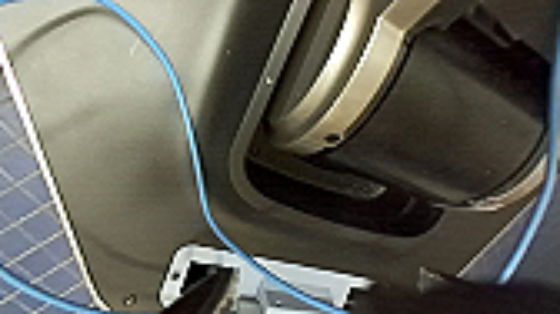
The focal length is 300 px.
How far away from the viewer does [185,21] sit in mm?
192

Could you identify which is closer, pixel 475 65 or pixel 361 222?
pixel 475 65

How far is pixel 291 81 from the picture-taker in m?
0.18

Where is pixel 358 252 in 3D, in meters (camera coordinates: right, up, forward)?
(0.080, -0.084, 0.286)

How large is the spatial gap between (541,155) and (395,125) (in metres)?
0.11

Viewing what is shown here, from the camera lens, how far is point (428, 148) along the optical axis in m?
0.17

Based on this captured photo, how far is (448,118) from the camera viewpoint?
0.16 meters

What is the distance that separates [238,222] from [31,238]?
0.50 meters

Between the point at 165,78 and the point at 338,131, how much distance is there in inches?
4.73

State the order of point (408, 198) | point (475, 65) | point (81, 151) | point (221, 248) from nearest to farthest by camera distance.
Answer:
1. point (475, 65)
2. point (81, 151)
3. point (221, 248)
4. point (408, 198)

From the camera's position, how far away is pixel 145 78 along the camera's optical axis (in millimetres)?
193

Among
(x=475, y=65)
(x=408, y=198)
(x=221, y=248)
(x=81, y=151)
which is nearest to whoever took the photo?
(x=475, y=65)

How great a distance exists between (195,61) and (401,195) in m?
0.24

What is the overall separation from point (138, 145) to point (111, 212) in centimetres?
5.0

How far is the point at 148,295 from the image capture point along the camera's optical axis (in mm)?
226

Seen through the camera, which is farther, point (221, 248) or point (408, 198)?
point (408, 198)

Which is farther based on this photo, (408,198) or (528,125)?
(408,198)

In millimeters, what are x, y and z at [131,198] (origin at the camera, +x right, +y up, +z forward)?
(-100, -24, 208)

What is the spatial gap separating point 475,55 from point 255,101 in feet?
0.40

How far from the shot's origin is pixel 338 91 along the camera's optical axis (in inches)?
5.64

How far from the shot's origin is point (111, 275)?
214 millimetres

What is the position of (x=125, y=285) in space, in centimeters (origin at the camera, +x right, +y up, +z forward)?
(-11.0, -8.9, 21.8)

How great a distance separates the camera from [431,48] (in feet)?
0.46
